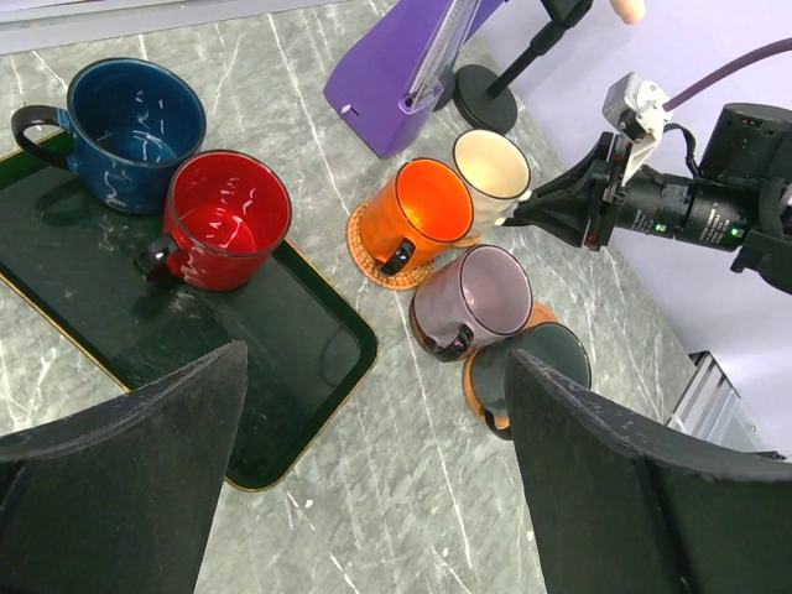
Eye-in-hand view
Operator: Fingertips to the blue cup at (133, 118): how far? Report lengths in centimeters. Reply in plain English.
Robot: 36.3 cm from the fingertips.
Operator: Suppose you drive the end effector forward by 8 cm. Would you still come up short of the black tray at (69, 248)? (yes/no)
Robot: Yes
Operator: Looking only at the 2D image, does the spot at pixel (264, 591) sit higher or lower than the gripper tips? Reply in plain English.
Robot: The spot at pixel (264, 591) is lower in the 2D image.
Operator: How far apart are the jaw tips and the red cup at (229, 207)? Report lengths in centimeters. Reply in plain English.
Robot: I'd put it at 31.9 cm.
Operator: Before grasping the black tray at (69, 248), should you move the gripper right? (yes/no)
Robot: No
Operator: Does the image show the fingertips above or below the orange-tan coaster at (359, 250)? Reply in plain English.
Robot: The fingertips appear below the orange-tan coaster at (359, 250) in the image.
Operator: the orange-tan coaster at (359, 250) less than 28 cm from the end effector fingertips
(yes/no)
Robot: No
